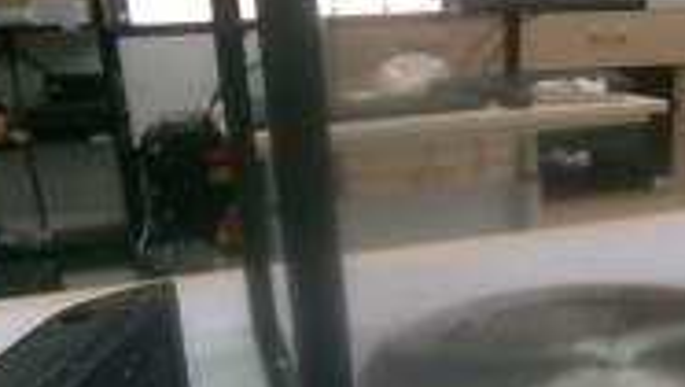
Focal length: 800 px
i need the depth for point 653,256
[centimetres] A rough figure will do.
roughly 42 centimetres
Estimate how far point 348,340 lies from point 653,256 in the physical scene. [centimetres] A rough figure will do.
roughly 29 centimetres
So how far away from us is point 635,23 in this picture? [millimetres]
roughly 2637 millimetres
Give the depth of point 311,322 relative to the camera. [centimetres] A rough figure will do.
roughly 17 centimetres
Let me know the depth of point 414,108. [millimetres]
roughly 1418 millimetres
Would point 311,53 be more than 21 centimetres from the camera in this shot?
no
